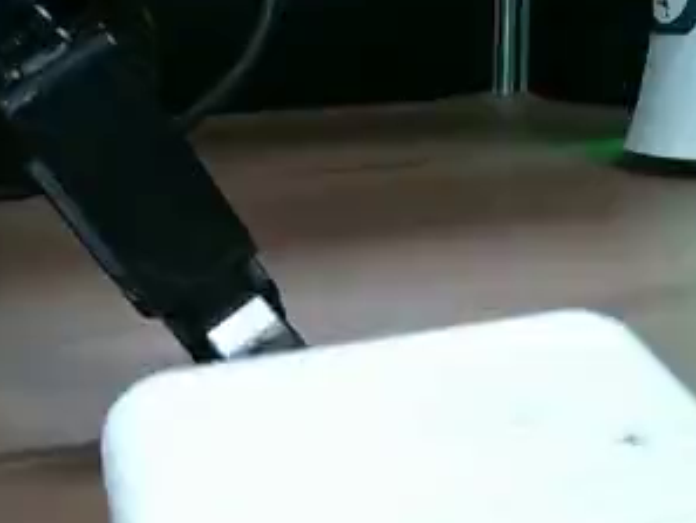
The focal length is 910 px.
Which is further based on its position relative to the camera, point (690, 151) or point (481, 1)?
point (481, 1)

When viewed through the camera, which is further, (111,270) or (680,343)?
(680,343)

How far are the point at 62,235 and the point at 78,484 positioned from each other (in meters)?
0.322

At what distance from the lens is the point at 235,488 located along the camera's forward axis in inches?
5.54

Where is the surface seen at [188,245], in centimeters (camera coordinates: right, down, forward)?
(-3.6, -0.3, 21.0)

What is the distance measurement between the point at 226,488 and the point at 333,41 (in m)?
1.173

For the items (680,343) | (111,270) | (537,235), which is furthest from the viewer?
(537,235)

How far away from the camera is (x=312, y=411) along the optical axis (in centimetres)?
15.7

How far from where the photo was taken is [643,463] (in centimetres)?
14.7

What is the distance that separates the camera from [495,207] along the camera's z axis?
0.579m

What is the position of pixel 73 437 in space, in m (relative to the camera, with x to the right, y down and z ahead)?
(-0.082, 0.053, 0.269)

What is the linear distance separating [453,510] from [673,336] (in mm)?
222

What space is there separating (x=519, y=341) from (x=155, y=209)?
0.086m

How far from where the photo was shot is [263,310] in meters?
0.220

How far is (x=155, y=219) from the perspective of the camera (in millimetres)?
206

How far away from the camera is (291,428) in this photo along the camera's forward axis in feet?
0.500

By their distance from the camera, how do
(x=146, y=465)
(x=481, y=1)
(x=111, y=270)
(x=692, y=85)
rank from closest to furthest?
1. (x=146, y=465)
2. (x=111, y=270)
3. (x=692, y=85)
4. (x=481, y=1)

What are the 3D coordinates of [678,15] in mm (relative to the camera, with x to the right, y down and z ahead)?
(229, -168, 652)

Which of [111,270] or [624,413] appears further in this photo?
[111,270]

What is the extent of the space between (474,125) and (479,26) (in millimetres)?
397

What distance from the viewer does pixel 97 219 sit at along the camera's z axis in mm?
201

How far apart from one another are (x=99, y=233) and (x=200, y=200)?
23 millimetres

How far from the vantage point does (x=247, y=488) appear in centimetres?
14.1
